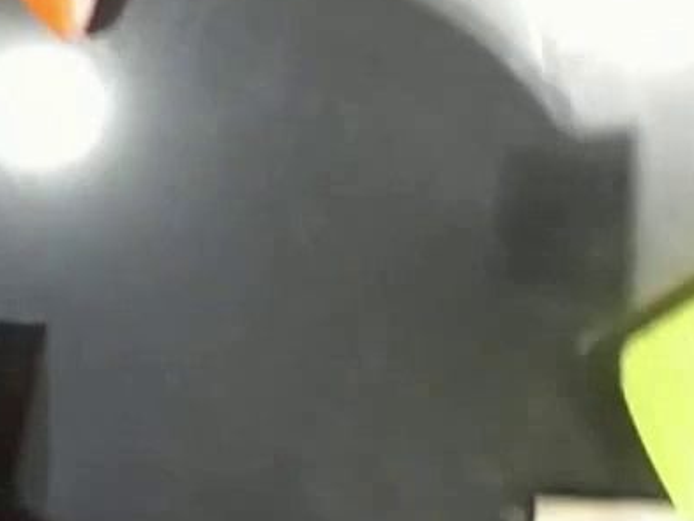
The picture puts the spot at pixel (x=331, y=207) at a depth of 33.7 centimeters.
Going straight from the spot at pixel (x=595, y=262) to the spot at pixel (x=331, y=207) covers 6.7 centimeters.
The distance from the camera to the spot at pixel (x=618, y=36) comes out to 32.4 centimeters.
